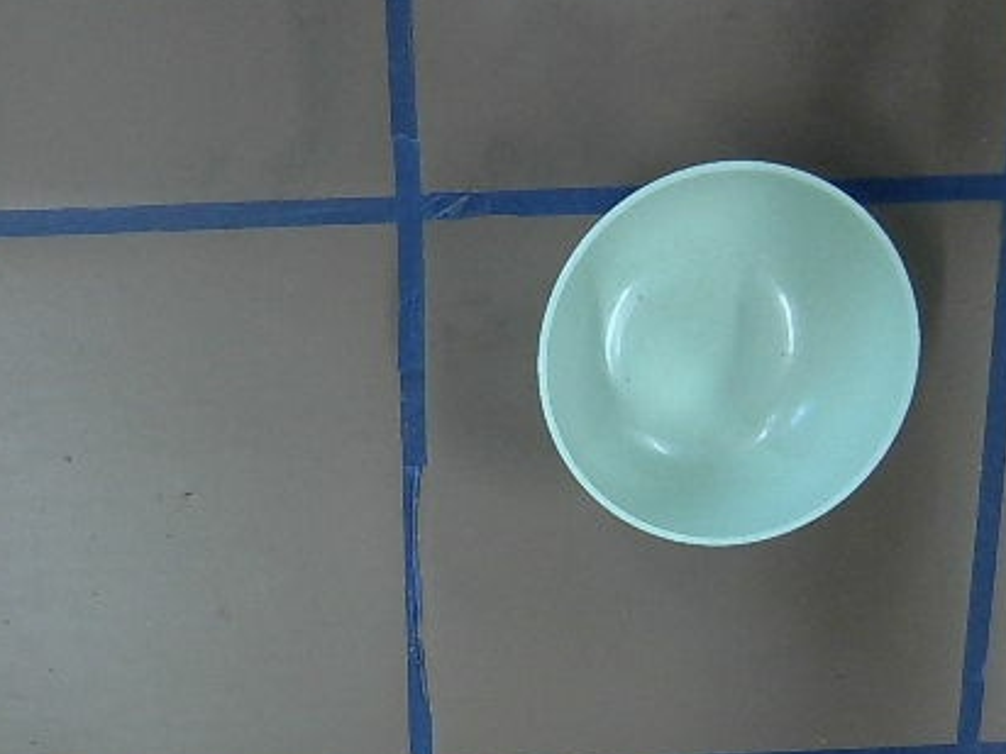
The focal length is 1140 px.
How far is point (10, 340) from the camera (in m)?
0.45
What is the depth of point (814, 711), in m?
0.49
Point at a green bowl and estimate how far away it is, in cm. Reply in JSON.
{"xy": [728, 355], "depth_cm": 44.8}
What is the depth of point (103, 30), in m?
0.42
